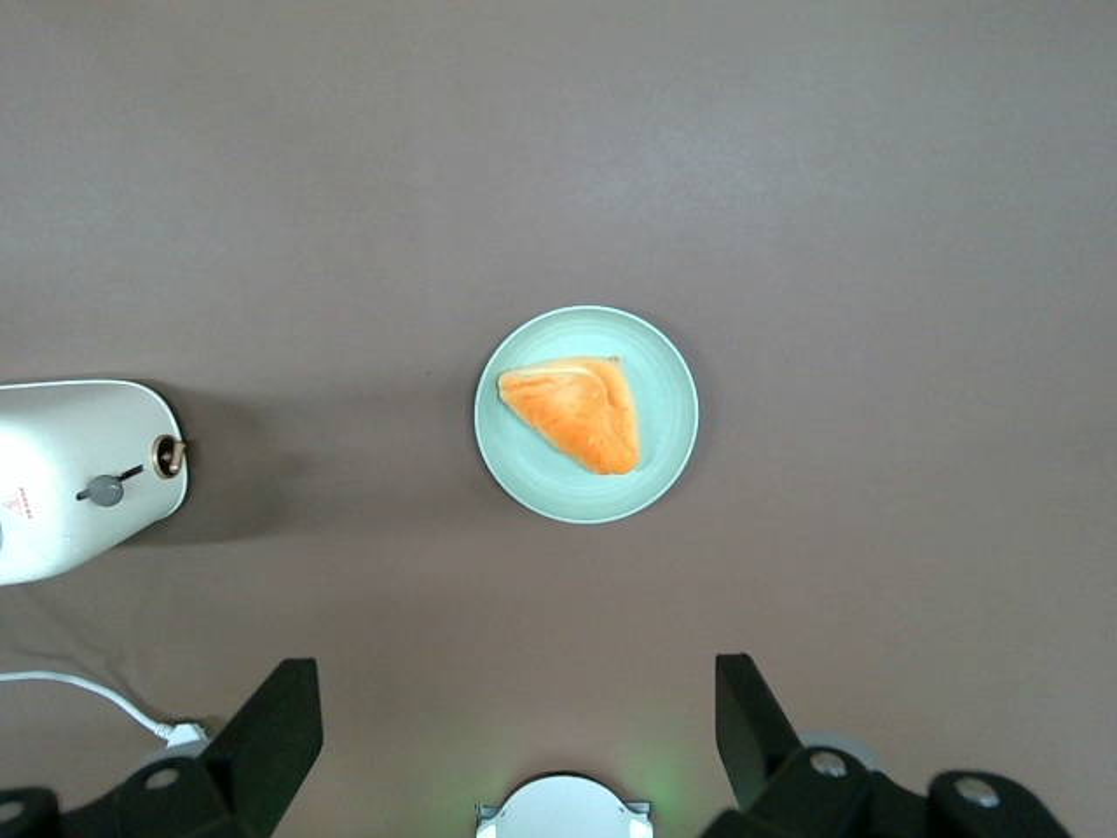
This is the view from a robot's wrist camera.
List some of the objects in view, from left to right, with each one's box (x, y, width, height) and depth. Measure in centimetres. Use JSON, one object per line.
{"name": "white toaster", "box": [0, 381, 187, 204], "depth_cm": 50.0}
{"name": "light green plate", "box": [475, 306, 223, 218], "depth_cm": 60.8}
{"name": "triangular bread pastry", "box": [497, 358, 142, 117], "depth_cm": 58.1}

